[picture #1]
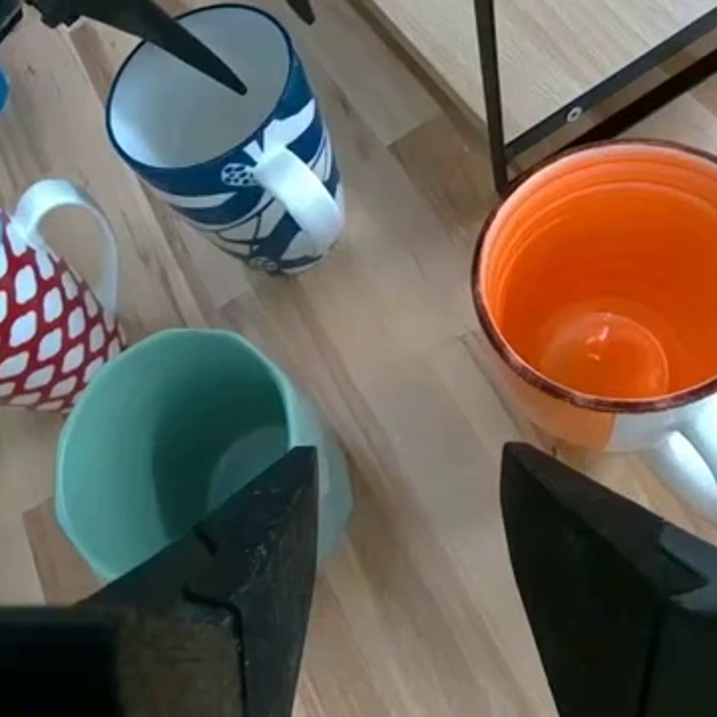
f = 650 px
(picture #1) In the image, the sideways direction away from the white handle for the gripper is left.
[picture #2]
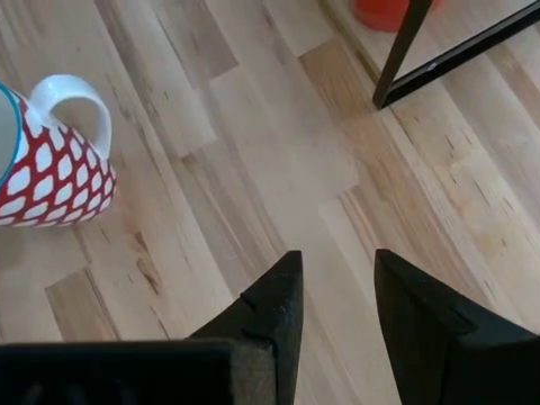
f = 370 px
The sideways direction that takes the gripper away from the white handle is right.
